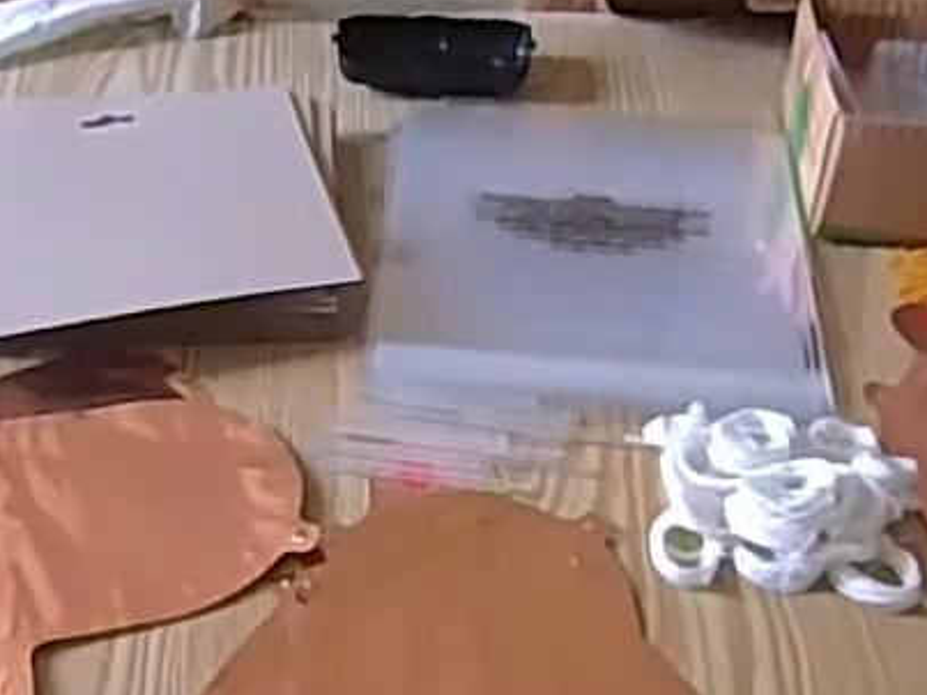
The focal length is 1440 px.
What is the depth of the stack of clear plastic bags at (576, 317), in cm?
70.1
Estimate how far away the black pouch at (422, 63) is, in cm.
80.7
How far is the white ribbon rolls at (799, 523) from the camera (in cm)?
57.9
